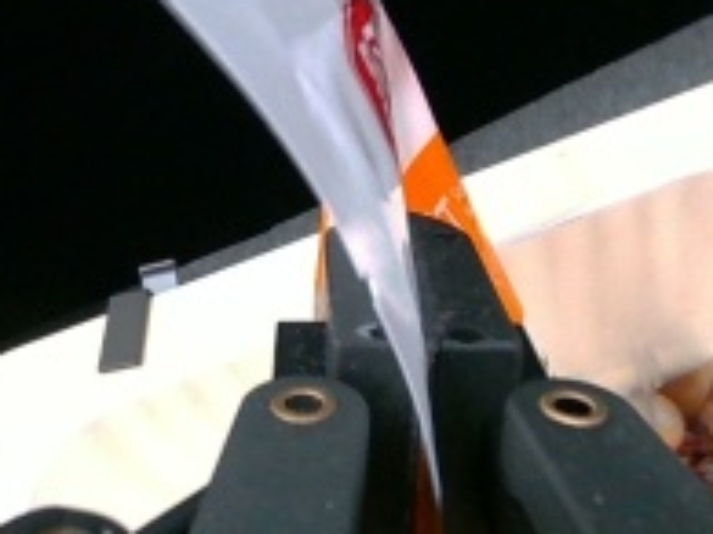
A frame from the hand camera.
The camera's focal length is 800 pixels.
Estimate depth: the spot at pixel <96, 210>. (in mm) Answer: 955 millimeters.
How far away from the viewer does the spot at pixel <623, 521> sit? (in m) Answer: 0.058 meters.
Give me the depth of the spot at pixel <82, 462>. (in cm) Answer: 23.2 centimeters.
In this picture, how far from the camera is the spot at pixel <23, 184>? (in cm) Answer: 89.9 centimeters.
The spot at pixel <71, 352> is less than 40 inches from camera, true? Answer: Yes.
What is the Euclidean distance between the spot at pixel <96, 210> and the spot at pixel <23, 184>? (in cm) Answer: 9.3 centimeters.
